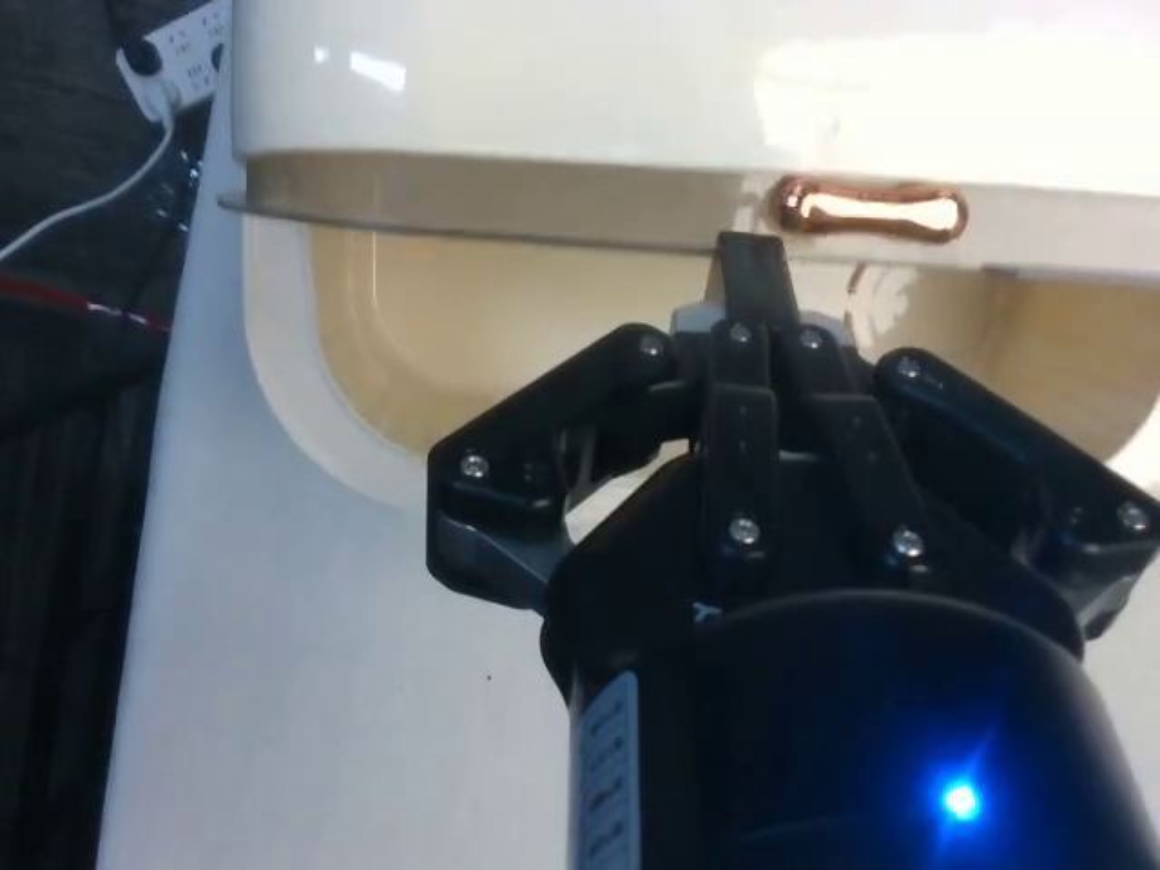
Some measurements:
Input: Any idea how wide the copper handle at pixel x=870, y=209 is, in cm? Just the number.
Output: 1.1
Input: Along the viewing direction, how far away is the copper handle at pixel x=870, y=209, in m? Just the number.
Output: 0.247
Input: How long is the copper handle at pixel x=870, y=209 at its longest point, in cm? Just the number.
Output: 4.5
